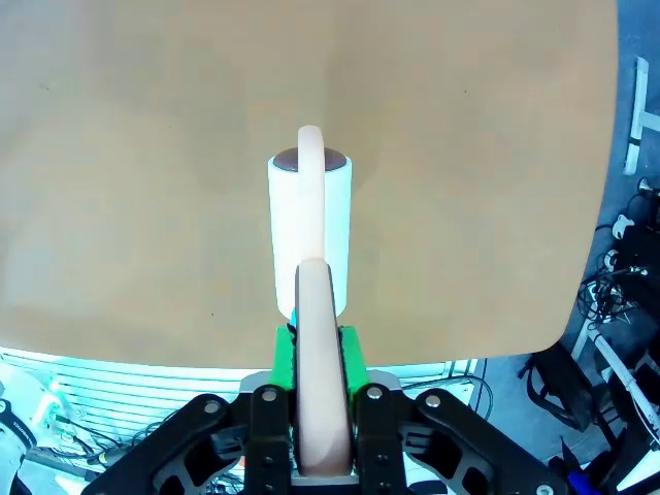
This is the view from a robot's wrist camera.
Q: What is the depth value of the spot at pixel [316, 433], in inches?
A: 3.9 inches
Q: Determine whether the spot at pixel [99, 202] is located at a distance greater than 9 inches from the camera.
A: Yep
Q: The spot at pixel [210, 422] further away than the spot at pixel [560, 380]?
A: Nope
